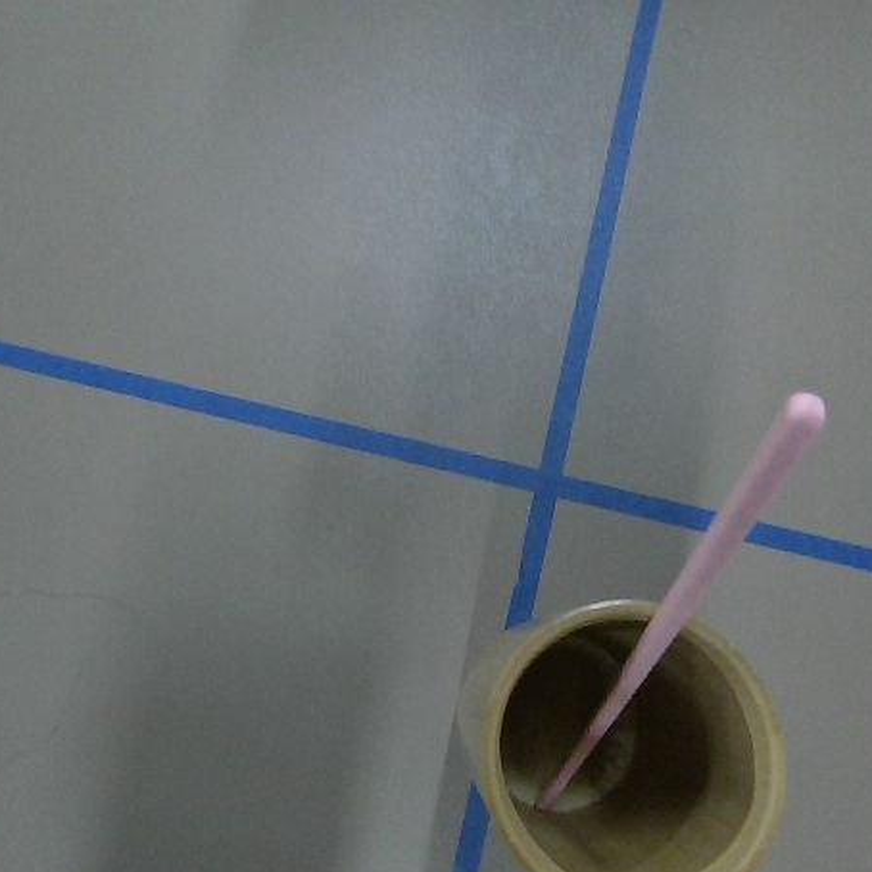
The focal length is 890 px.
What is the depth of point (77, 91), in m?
0.409
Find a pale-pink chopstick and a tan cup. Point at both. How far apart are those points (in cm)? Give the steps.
Pale-pink chopstick: at (803, 417), depth ≈ 17.2 cm
Tan cup: at (667, 821), depth ≈ 28.3 cm
Difference across the image ≈ 12.4 cm
Depth difference = 28.3 - 17.2 = 11.1 cm
Straight-line distance = √(difference across the image² + depth difference²) = √(12.4² + 11.1²) = 16.6 cm
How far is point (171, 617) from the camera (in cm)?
36.3
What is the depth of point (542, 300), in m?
0.397
